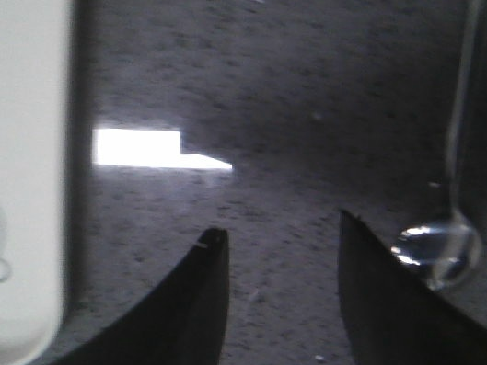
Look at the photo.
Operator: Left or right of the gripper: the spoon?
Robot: Right, judging by the image.
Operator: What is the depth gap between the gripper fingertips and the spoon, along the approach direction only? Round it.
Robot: Around 7 centimeters to go.
